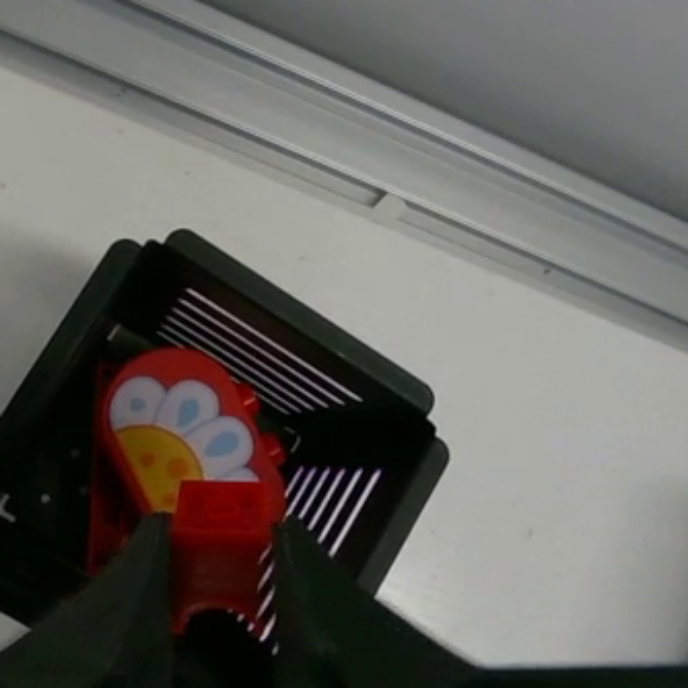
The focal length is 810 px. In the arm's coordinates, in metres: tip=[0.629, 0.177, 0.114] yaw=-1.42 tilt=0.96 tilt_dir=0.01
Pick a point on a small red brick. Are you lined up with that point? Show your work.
Small red brick: pixel (227, 513)
Going straight down, the gripper lands at: (222, 527)
Offset right in the image ~ -0.003 m
Offset up in the image ~ 0.003 m
Image right, in the arm's axes = (cos(yaw), sin(yaw)) = (cos(-1.42), sin(-1.42)) = (0.150, -0.989)
Image up, in the arm's axes = (-sin(yaw), cos(yaw)) = (0.989, 0.150)
Move = offset right * image right + offset up * image up = -0.003 * (0.150, -0.989) + 0.003 * (0.989, 0.150) = (0.003, 0.003) m
New position = tip + move = (0.629, 0.177) + (0.003, 0.003) = (0.632, 0.180) m
Length of the move = sqrt(0.003**2 + 0.003**2) = 0.004 m
Lined up (within 0.02 m)? 0.004 < 0.02, so yes
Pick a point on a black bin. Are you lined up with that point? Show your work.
Black bin: pixel (21, 421)
Going straight down, the gripper lands at: (222, 527)
Offset right in the image ~ -0.037 m
Offset up in the image ~ 0.021 m
Image right, in the arm's axes = (cos(yaw), sin(yaw)) = (cos(-1.42), sin(-1.42)) = (0.150, -0.989)
Image up, in the arm's axes = (-sin(yaw), cos(yaw)) = (0.989, 0.150)
Move = offset right * image right + offset up * image up = -0.037 * (0.150, -0.989) + 0.021 * (0.989, 0.150) = (0.015, 0.040) m
New position = tip + move = (0.629, 0.177) + (0.015, 0.040) = (0.644, 0.217) m
Length of the move = sqrt(0.015**2 + 0.040**2) = 0.043 m
Lined up (within 0.02 m)? 0.043 >= 0.02, so no
